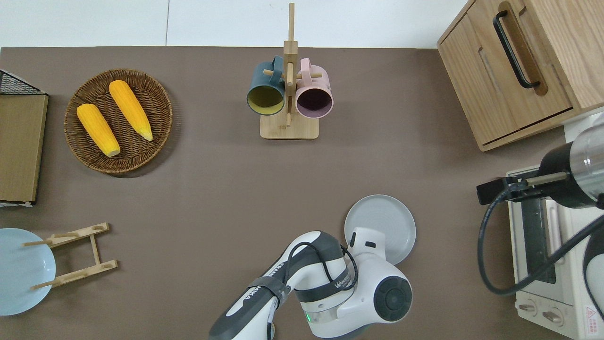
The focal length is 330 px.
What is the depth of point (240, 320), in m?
0.419
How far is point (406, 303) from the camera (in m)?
0.509
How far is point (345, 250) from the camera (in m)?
0.714
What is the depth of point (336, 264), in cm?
53.2
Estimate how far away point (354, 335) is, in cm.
53.9
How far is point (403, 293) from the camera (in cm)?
50.8
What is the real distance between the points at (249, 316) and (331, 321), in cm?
15.7
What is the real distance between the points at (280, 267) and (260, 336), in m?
0.106
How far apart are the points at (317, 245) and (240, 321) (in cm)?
16.7
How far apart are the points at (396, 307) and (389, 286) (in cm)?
3.4
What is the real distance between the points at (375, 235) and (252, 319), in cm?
32.3
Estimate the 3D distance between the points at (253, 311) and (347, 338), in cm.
19.4
